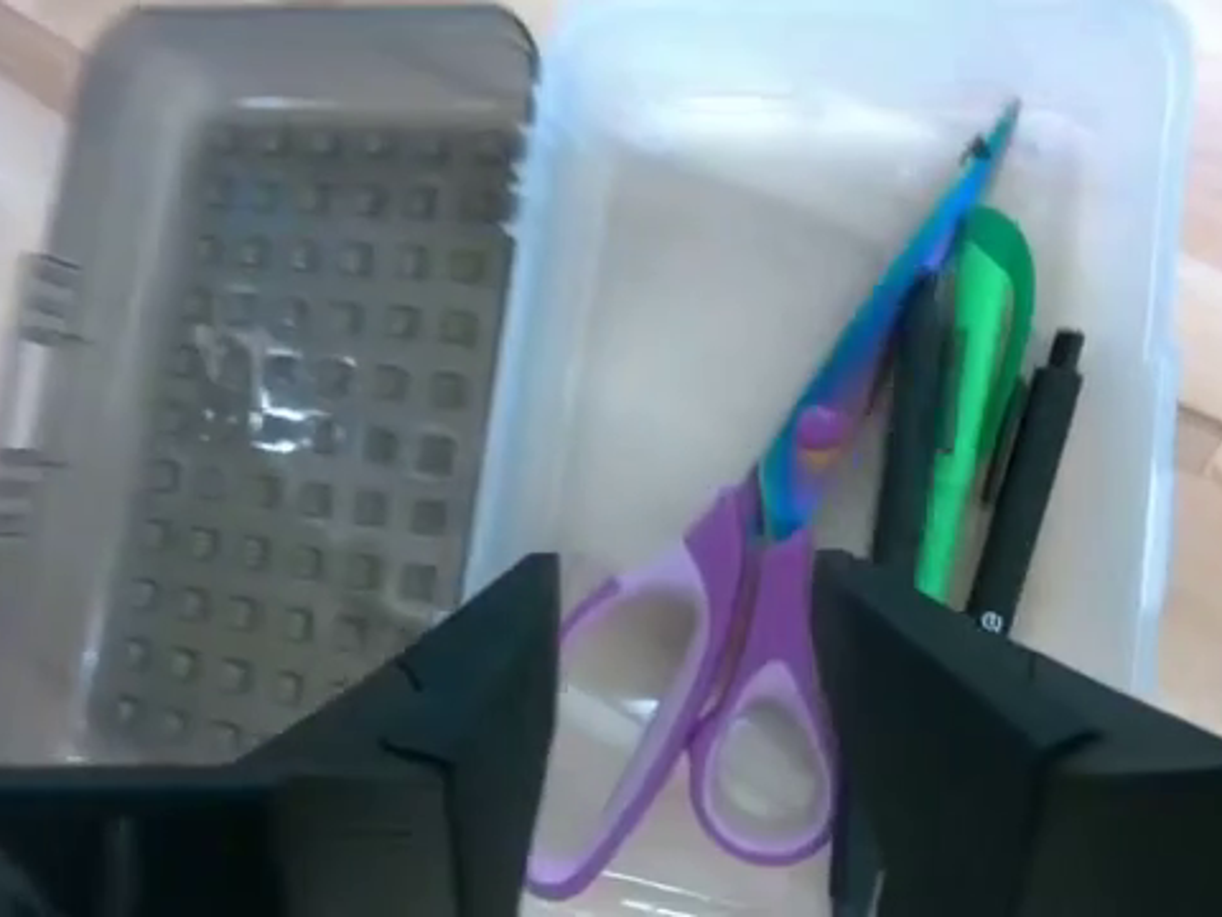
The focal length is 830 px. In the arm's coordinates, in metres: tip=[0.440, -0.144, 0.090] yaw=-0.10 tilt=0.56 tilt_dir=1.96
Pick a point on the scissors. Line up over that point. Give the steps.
Scissors: at (770, 587)
Going straight down, the gripper lands at: (777, 587)
Offset right in the image ≈ -0.001 m
Offset up in the image ≈ 0.001 m
Image right, in the arm's axes = (cos(yaw), sin(yaw)) = (cos(-0.10), sin(-0.10)) = (0.995, -0.100)
Image up, in the arm's axes = (-sin(yaw), cos(yaw)) = (0.100, 0.995)
Move = offset right × image right + offset up × image up = -0.001 × (0.995, -0.100) + 0.001 × (0.100, 0.995) = (-0.001, 0.001) m
Target = tip + move = (0.440, -0.144) + (-0.001, 0.001) = (0.439, -0.143) m
Length of the move = √((-0.001)² + 0.001²) = 0.001 m
Lined up before moving (within 0.02 m)? 0.001 < 0.02, so yes
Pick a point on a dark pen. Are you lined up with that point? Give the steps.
Dark pen: at (1034, 472)
Going straight down, the gripper lands at: (777, 587)
Offset right in the image ≈ 0.057 m
Offset up in the image ≈ 0.026 m
Image right, in the arm's axes = (cos(yaw), sin(yaw)) = (cos(-0.10), sin(-0.10)) = (0.995, -0.100)
Image up, in the arm's axes = (-sin(yaw), cos(yaw)) = (0.100, 0.995)
Move = offset right × image right + offset up × image up = 0.057 × (0.995, -0.100) + 0.026 × (0.100, 0.995) = (0.059, 0.020) m
Target = tip + move = (0.440, -0.144) + (0.059, 0.020) = (0.499, -0.124) m
Length of the move = √(0.059² + 0.020²) = 0.062 m
Lined up (within 0.02 m)? 0.062 ≥ 0.02, so no
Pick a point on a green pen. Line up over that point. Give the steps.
Green pen: at (983, 383)
Going straight down, the gripper lands at: (777, 587)
Offset right in the image ≈ 0.047 m
Offset up in the image ≈ 0.045 m
Image right, in the arm's axes = (cos(yaw), sin(yaw)) = (cos(-0.10), sin(-0.10)) = (0.995, -0.100)
Image up, in the arm's axes = (-sin(yaw), cos(yaw)) = (0.100, 0.995)
Move = offset right × image right + offset up × image up = 0.047 × (0.995, -0.100) + 0.045 × (0.100, 0.995) = (0.051, 0.040) m
Target = tip + move = (0.440, -0.144) + (0.051, 0.040) = (0.491, -0.104) m
Length of the move = √(0.051² + 0.040²) = 0.065 m
Lined up before moving (within 0.02 m)? 0.065 ≥ 0.02, so no
